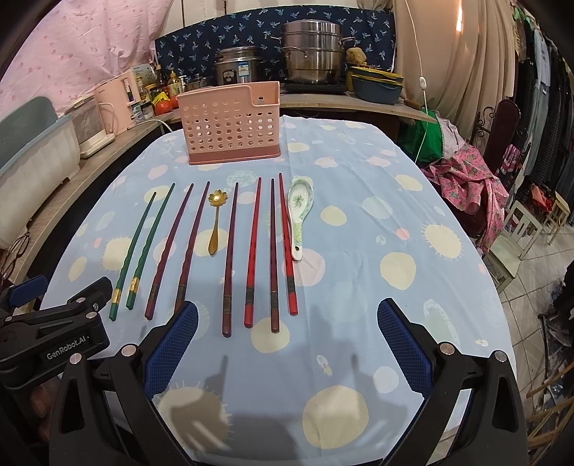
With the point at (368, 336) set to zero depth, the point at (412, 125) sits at 63.2 cm.
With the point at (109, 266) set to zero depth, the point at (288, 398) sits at -8.9 cm.
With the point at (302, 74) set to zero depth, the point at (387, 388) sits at -63.6 cm.
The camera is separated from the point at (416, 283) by 21.1 cm.
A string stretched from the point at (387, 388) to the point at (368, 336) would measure 5.2 cm.
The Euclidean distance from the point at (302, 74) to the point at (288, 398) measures 106.5 cm.
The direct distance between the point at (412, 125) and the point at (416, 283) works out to 93.5 cm.
